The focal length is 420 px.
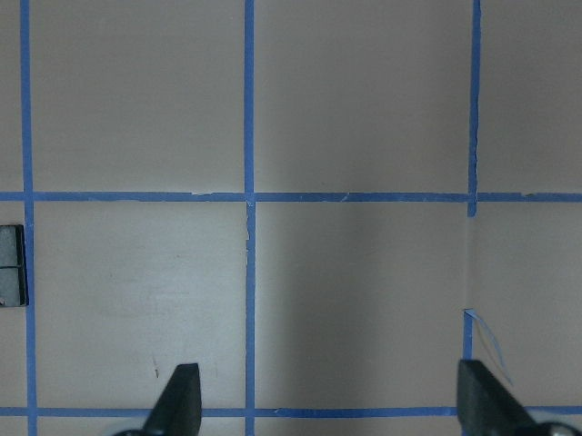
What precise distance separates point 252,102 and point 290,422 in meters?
0.357

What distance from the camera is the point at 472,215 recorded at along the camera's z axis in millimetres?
462

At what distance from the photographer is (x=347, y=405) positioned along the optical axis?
0.470m

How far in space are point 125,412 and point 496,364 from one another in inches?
16.37

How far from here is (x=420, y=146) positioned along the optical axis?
1.506 feet

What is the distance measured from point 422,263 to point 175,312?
0.909 feet

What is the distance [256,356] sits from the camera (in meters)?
0.467

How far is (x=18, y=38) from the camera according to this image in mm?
450

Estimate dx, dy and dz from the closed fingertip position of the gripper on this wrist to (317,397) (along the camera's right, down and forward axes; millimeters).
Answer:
(15, 141, 309)

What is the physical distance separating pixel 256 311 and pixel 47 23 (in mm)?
384

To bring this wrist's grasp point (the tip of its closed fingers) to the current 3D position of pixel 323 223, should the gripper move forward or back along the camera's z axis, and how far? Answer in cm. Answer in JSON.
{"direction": "forward", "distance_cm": 30.1}

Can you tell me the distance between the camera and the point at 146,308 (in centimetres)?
46.3

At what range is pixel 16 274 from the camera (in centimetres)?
45.3

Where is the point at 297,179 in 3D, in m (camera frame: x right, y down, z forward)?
(0.005, -0.044, 0.459)

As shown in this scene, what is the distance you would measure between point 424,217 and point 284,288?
17.2cm

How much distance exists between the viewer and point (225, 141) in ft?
1.499

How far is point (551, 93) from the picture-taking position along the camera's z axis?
1.501ft

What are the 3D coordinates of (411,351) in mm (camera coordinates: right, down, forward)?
(131, 146, 468)

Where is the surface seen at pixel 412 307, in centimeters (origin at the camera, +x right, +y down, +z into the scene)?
(13.1, 9.7, 46.6)

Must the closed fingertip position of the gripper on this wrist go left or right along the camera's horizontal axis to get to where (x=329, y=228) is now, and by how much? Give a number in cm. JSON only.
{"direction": "right", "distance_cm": 2.7}

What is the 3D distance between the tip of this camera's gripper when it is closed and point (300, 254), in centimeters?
30.3

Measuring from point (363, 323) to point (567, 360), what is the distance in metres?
0.234
